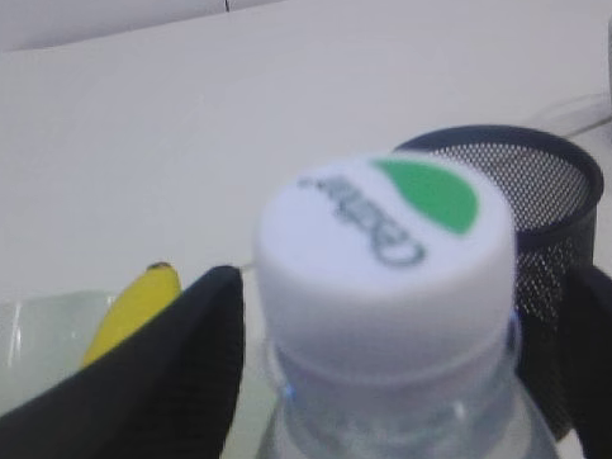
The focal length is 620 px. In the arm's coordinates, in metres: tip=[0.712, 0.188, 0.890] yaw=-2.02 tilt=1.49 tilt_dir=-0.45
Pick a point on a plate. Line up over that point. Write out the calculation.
Plate: at (20, 332)
Where the gripper would land: below the picture
Error right in the picture ≈ -0.156 m
Error up in the picture ≈ 0.102 m
Picture right, in the arm's axes = (cos(yaw), sin(yaw)) = (cos(-2.02), sin(-2.02)) = (-0.434, -0.901)
Picture up, in the arm's axes = (-sin(yaw), cos(yaw)) = (0.901, -0.434)
Move = error right × picture right + error up × picture up = -0.156 × (-0.434, -0.901) + 0.102 × (0.901, -0.434) = (0.160, 0.096) m
New position = tip + move = (0.712, 0.188) + (0.160, 0.096) = (0.872, 0.284) m
Length of the move = √(0.160² + 0.096²) = 0.187 m
Lined up to begin with (within 0.02 m)? 0.187 ≥ 0.02, so no
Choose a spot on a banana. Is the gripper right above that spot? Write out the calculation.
Banana: at (124, 311)
Where the gripper would land: below the picture
Error right in the picture ≈ -0.099 m
Error up in the picture ≈ 0.081 m
Picture right, in the arm's axes = (cos(yaw), sin(yaw)) = (cos(-2.02), sin(-2.02)) = (-0.434, -0.901)
Picture up, in the arm's axes = (-sin(yaw), cos(yaw)) = (0.901, -0.434)
Move = error right × picture right + error up × picture up = -0.099 × (-0.434, -0.901) + 0.081 × (0.901, -0.434) = (0.116, 0.054) m
New position = tip + move = (0.712, 0.188) + (0.116, 0.054) = (0.828, 0.242) m
Length of the move = √(0.116² + 0.054²) = 0.128 m
Lined up (within 0.02 m)? 0.128 ≥ 0.02, so no
